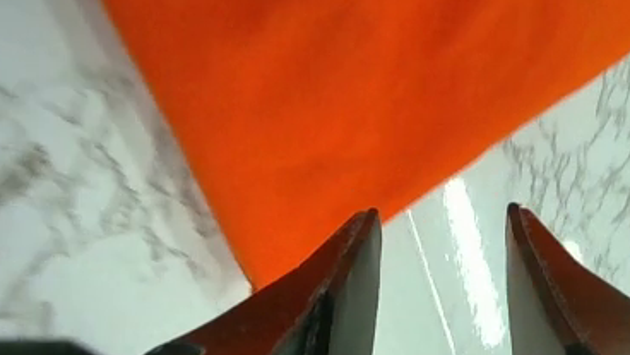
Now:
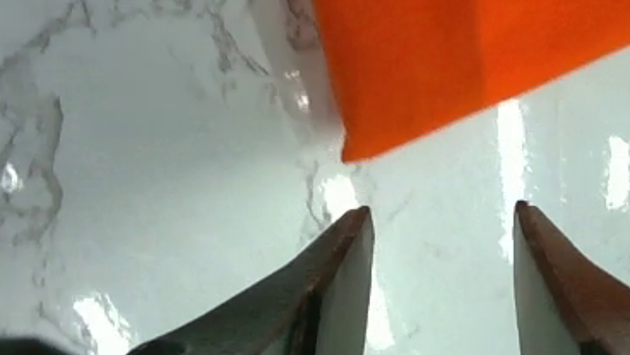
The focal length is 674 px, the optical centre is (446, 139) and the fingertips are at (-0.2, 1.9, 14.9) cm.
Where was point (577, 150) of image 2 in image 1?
[435, 257]
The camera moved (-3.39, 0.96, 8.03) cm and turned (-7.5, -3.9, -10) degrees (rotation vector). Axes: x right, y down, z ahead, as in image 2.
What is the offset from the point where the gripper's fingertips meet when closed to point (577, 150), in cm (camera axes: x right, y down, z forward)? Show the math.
In image 1: (435, 257)
Lens distortion: small
With the camera's turn undone = (435, 257) rotated by (7.5, 3.9, 10) degrees = (468, 168)
Shift in x = 468 - 577 = -109 px
Pixels from centre = 468 - 446 = 22 px
Depth = (focal length × move right - pixels from centre × move ahead) / shift = (674 × (-3.39) - 22 × 8.03) / (-109) = (-2284.86 - 176.66) / (-109) = -2461.52 / (-109) = 22.6 cm
Right of the camera = (x - centre x) × depth / focal length = (577 - 446) × 22.6 / 674 = 4.4 cm
Down from the camera = (y - centre y) × depth / focal length = (150 - 139) × 22.6 / 674 = 0.4 cm
Offset = (right, down, depth) - fingertips = (4.4, 0.4, 22.6) - (-0.2, 1.9, 14.9) = (4.6, -1.5, 7.7) cm
Would the fingertips close on that exact spot? no
